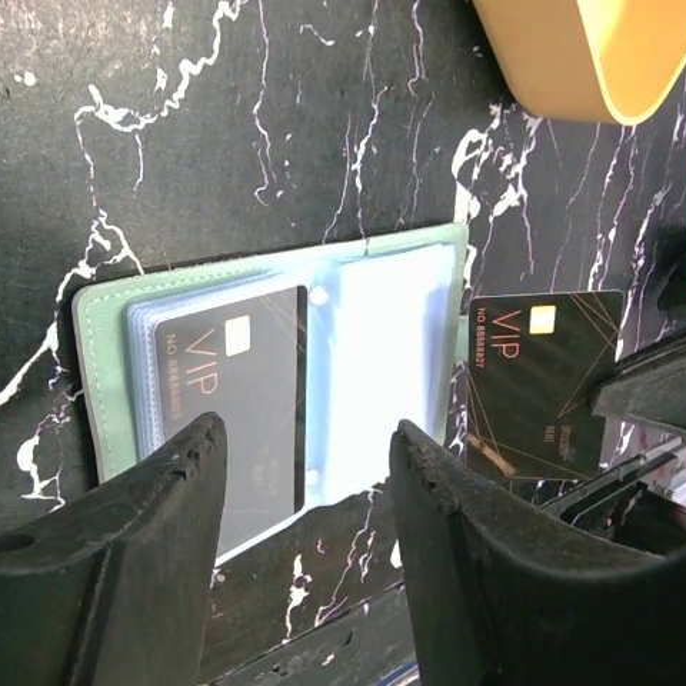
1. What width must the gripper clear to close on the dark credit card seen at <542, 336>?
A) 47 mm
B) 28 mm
A
